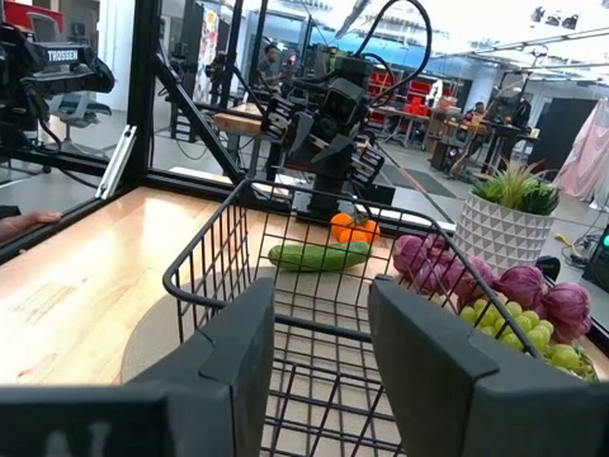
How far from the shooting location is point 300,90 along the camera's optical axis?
614 mm

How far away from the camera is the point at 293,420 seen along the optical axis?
317mm

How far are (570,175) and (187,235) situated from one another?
18.944 feet

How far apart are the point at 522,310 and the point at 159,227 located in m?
0.494

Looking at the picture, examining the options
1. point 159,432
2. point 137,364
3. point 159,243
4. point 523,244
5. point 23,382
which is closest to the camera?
point 159,432

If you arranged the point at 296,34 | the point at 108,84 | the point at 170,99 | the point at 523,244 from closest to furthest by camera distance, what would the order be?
the point at 523,244 < the point at 170,99 < the point at 108,84 < the point at 296,34

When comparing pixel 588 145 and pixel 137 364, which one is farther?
pixel 588 145

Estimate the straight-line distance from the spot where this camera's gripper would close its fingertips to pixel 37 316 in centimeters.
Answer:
36.3

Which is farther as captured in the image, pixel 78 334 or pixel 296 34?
pixel 296 34

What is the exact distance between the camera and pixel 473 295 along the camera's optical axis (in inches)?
19.65

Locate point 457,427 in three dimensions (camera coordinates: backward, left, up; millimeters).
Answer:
(-66, -24, -32)

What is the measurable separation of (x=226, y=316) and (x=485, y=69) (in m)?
6.223

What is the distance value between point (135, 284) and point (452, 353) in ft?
1.434

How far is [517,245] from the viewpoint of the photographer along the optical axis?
0.635 metres

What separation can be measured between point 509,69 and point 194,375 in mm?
6286

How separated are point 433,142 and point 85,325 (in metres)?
5.802

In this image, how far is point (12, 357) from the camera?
12.36 inches

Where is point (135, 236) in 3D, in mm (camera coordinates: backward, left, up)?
(-560, 235, -11)

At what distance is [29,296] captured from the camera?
0.389 m

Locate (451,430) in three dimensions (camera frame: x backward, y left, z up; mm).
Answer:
(-68, -24, -33)

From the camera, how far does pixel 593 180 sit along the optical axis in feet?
16.527

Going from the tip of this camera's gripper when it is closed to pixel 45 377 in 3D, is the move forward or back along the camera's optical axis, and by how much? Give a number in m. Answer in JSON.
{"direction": "forward", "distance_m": 0.193}

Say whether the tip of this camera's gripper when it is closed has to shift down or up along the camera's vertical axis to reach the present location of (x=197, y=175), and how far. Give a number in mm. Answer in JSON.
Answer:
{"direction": "up", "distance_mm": 125}

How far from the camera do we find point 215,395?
0.167 ft

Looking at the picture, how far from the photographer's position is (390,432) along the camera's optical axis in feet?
1.072

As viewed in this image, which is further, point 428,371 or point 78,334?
point 78,334

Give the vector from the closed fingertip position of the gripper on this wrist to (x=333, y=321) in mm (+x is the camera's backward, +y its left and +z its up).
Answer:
(-357, -26, -87)
